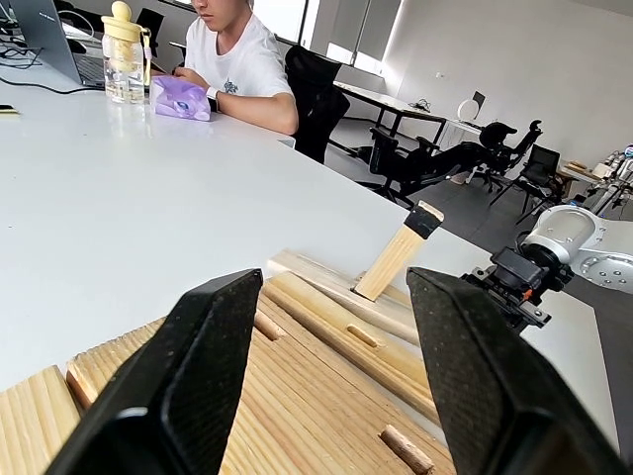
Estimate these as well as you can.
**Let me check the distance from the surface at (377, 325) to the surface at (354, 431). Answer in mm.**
Looks like 128 millimetres.

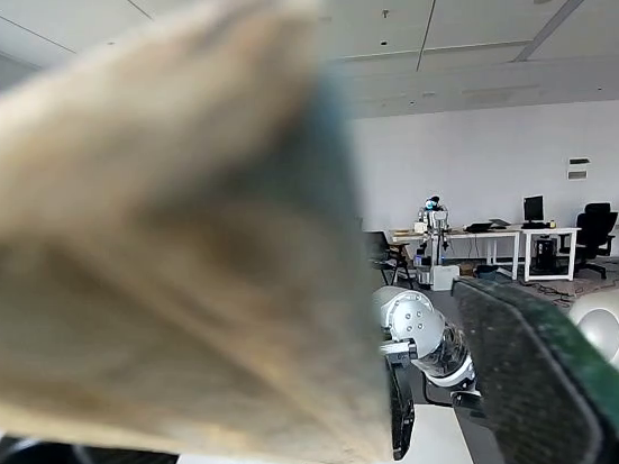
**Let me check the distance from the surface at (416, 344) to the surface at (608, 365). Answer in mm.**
Looks like 294 millimetres.

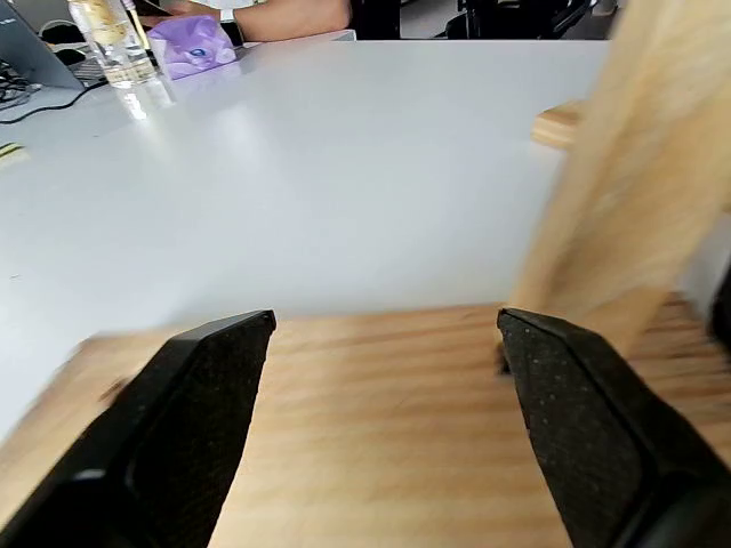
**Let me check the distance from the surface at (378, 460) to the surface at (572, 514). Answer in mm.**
Looks like 59 millimetres.

